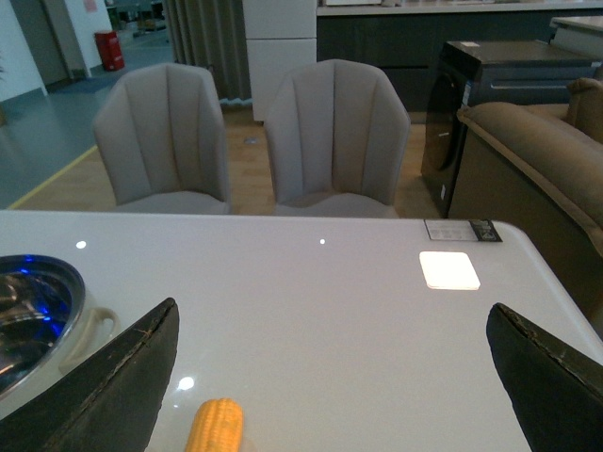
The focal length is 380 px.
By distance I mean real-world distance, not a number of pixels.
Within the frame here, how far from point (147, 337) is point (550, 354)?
0.284 ft

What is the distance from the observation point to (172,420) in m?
0.41

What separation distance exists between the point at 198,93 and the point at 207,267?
79.1 cm

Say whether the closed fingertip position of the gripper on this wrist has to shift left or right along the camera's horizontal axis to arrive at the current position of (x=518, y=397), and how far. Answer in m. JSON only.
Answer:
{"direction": "right", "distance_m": 0.043}

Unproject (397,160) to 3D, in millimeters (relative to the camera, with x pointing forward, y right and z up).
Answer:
(1226, 311, 229)

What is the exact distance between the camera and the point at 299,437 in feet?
1.32

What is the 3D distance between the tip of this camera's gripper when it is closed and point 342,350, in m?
0.44

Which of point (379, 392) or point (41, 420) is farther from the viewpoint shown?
point (379, 392)

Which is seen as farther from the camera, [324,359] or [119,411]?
[324,359]

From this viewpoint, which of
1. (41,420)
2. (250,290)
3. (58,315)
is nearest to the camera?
(41,420)

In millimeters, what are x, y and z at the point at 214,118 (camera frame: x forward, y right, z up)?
(1264, -295, 380)

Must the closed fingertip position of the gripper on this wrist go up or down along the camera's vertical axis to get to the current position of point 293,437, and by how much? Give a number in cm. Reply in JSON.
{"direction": "down", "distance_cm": 20.1}

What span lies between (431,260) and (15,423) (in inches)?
26.67

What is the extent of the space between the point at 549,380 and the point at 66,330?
40.3 centimetres

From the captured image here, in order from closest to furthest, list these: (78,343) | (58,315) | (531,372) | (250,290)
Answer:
(531,372) → (78,343) → (58,315) → (250,290)

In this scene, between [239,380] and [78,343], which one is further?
[239,380]

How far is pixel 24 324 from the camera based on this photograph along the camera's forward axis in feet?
1.45

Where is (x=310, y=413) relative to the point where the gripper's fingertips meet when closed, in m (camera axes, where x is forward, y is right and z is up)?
(0.328, 0.002, -0.188)

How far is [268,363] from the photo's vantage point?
0.49 metres

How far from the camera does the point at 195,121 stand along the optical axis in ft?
4.23

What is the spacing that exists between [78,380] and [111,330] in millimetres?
365

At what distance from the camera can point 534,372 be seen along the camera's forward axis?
82 mm

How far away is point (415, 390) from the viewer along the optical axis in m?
0.46

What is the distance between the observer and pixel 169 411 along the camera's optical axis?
424mm

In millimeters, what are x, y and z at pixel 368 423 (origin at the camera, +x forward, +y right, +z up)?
(422, 76, -218)

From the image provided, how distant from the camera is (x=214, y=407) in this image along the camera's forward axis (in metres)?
0.38

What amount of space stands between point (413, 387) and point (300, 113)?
1.00 metres
